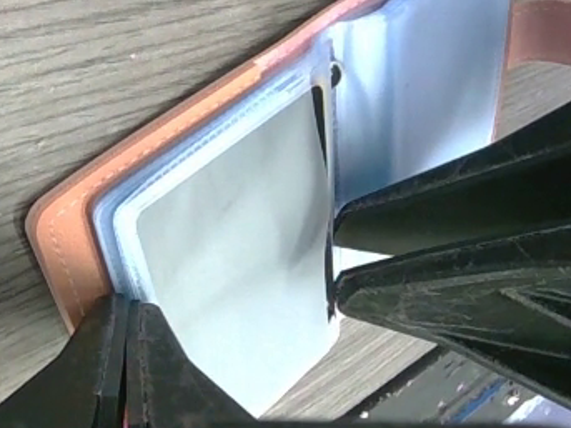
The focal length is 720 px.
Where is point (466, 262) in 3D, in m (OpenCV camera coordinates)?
(0.039, 0.011, 0.169)

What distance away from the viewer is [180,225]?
0.472 feet

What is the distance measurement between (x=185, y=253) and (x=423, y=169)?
89 millimetres

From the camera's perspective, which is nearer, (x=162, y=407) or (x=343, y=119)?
(x=162, y=407)

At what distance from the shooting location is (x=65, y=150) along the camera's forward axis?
0.124m

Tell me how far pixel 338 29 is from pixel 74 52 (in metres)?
0.068

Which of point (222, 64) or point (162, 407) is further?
point (222, 64)

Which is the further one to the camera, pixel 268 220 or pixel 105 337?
pixel 268 220

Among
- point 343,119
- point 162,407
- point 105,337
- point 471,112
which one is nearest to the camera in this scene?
point 162,407

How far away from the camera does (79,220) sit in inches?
5.06

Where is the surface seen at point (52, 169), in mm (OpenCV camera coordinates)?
(-42, -8, 124)

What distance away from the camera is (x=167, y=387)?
0.307 feet

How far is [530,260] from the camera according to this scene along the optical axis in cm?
16.4

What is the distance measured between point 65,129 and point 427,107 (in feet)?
0.359

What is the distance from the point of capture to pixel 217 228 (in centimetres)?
15.3

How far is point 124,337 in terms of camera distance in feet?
0.385

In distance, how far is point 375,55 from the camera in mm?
177

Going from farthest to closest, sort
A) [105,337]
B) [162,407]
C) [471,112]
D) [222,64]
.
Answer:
1. [471,112]
2. [222,64]
3. [105,337]
4. [162,407]

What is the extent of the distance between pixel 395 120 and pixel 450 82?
0.025 meters

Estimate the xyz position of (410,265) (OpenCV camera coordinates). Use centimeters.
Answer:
(2.7, 1.2, 17.4)

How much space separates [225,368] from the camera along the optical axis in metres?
0.176
